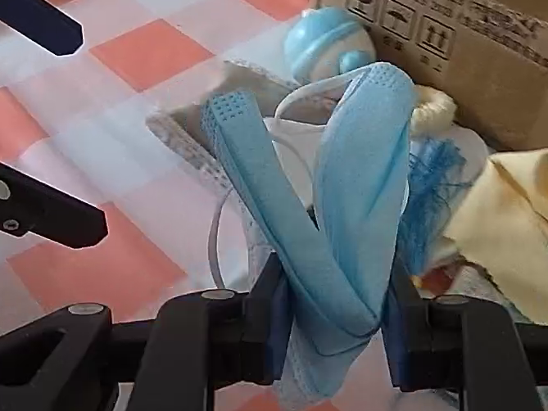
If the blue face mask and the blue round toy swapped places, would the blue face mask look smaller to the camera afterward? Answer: yes
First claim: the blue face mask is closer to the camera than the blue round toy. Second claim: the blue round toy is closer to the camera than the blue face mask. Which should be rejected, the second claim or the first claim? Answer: the second claim
